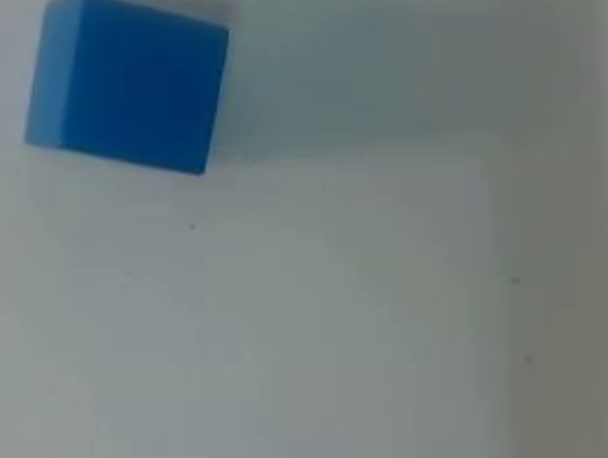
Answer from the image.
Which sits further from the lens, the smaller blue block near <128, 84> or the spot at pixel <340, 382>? the spot at pixel <340, 382>
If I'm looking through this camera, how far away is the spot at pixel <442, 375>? approximately 0.324 m
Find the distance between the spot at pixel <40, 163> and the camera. approximately 0.286 m
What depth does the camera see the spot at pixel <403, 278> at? approximately 0.319 m
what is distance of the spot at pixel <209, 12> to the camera approximately 0.299 m
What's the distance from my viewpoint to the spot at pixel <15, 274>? approximately 0.285 m
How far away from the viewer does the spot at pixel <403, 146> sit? approximately 0.318 m
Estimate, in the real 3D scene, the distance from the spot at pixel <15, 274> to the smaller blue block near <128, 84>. approximately 0.049 m
